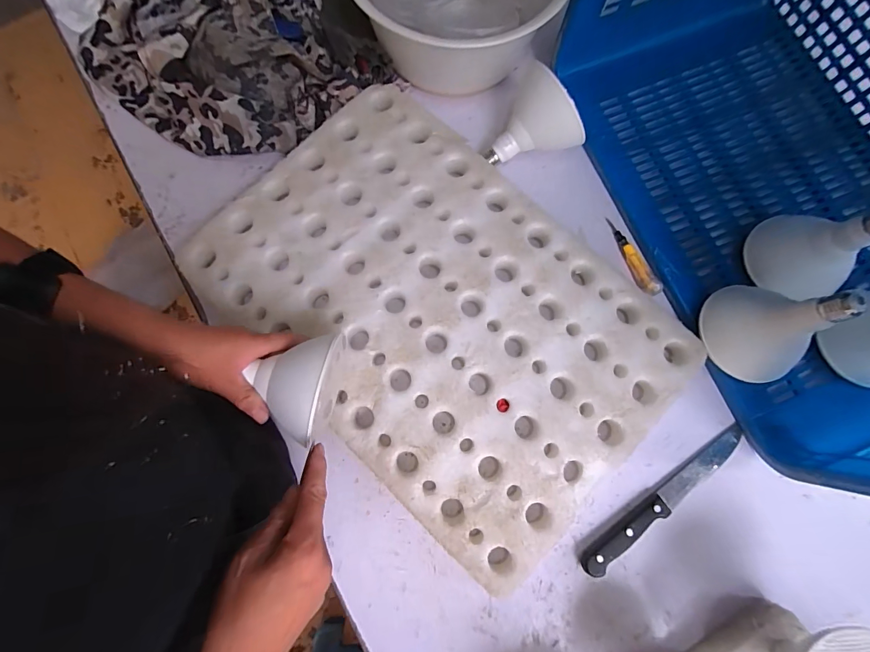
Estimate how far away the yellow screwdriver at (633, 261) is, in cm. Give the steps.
Opposite edges: (605, 218), (656, 295)
Real span parallel to the image plane ≈ 11.8 cm
Span in pixels = sqrt((656 - 605)^2 + (295 - 218)^2) = 92 px
Focal length ≈ 390 px
Depth = focal length * real span / span in pixels = 390 * 11.8 / 92 = 50.0 cm
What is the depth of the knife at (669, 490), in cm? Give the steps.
Opposite edges: (583, 570), (739, 428)
Real span parallel to the image plane ≈ 23.9 cm
Span in pixels = sqrt((739 - 583)^2 + (570 - 428)^2) = 211 px
Depth = focal length * real span / span in pixels = 390 * 23.9 / 211 = 44.2 cm
